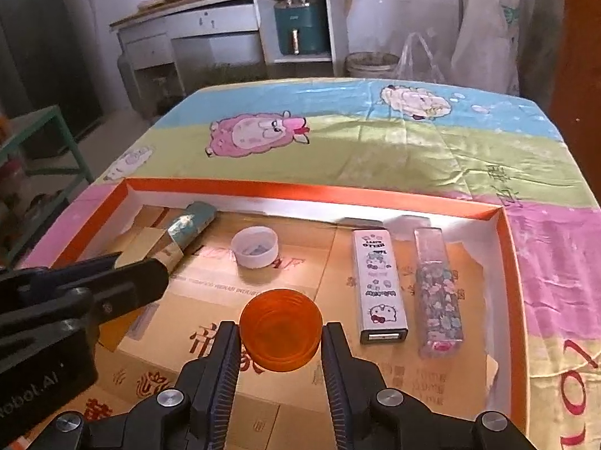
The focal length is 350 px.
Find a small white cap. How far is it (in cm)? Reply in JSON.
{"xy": [255, 247], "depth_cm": 22.7}
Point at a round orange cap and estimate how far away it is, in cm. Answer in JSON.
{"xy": [282, 329], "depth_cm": 12.3}
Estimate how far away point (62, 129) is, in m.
1.259
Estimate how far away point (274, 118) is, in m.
0.392
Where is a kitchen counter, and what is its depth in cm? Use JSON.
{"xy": [229, 10], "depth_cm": 129.4}
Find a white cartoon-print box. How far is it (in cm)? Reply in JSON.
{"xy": [378, 287], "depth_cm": 18.5}
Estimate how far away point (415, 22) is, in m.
1.454
